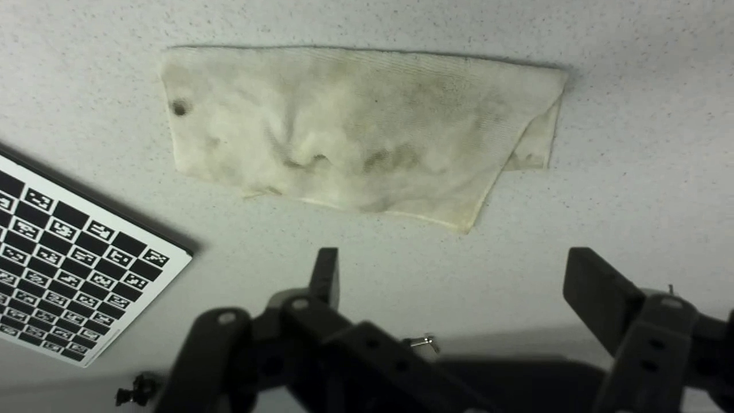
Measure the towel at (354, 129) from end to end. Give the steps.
True size ≈ 32.9 cm
Edges: (167, 104), (548, 156)
Apparent size = √((548 − 167)² + (156 − 104)²) = 385 px
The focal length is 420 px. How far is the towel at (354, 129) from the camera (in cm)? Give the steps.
Distance from the camera = focal length × true size ÷ apparent size = 420 × 32.9 ÷ 385 = 35.9 cm
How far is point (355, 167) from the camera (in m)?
0.390
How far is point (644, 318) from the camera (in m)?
0.106
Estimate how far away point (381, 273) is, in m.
0.503
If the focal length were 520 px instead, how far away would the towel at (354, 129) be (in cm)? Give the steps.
Distance from the camera = focal length × true size ÷ apparent size = 520 × 32.9 ÷ 385 = 44.4 cm
